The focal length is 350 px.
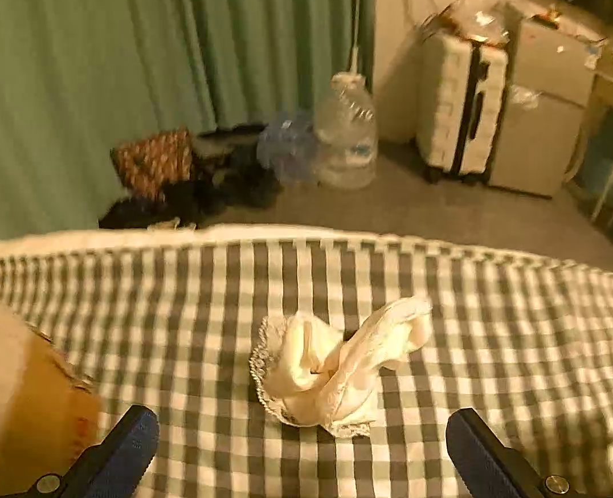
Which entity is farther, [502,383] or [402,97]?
[402,97]

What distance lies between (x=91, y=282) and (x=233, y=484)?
19.3 centimetres

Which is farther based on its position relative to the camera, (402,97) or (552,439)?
(402,97)

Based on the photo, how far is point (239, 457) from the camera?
16.3cm

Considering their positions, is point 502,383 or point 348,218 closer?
point 502,383

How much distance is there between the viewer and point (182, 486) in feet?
0.493

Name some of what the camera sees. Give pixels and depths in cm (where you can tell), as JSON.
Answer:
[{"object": "crumpled white lace-edged fabric", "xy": [332, 364]}, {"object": "water jug", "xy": [344, 142]}, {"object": "suitcase", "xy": [464, 108], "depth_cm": 118.9}]

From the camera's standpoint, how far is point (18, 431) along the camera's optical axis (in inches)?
3.80

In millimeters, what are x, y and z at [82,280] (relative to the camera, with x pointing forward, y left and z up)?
(247, 184, -19)

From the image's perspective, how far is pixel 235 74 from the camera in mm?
1651

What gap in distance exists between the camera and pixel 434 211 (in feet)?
4.278

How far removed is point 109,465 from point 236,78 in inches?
74.41

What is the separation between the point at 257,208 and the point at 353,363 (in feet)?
3.936

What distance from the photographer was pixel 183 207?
1.203m

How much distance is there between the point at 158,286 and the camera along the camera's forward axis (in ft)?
0.777

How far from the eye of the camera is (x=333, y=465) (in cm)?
15.9

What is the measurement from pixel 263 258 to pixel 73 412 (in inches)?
6.24

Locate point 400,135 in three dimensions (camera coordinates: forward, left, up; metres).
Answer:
(1.726, -0.481, 0.602)
